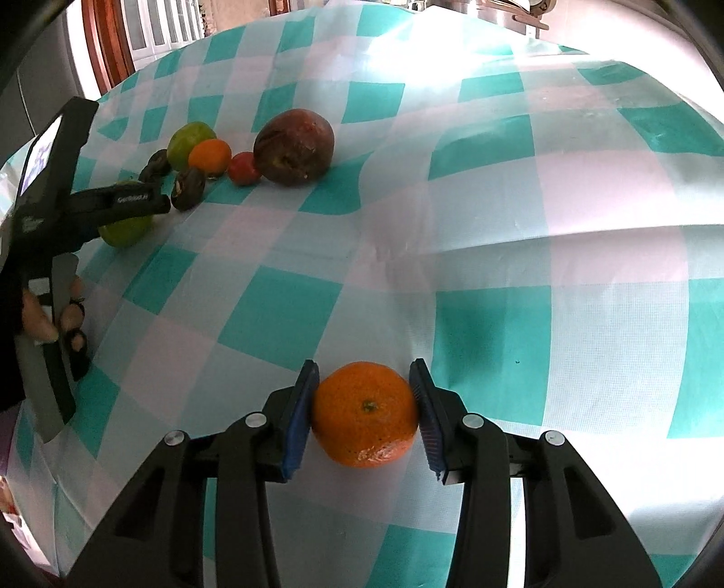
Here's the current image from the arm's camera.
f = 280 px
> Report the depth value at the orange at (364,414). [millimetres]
88 millimetres
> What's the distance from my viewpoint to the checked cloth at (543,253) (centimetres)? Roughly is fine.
9 centimetres
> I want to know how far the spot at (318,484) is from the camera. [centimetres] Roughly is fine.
10 centimetres
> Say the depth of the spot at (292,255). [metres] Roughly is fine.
0.17 metres
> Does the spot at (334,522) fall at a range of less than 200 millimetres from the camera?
yes
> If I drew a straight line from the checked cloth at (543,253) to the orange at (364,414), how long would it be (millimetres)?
85 millimetres
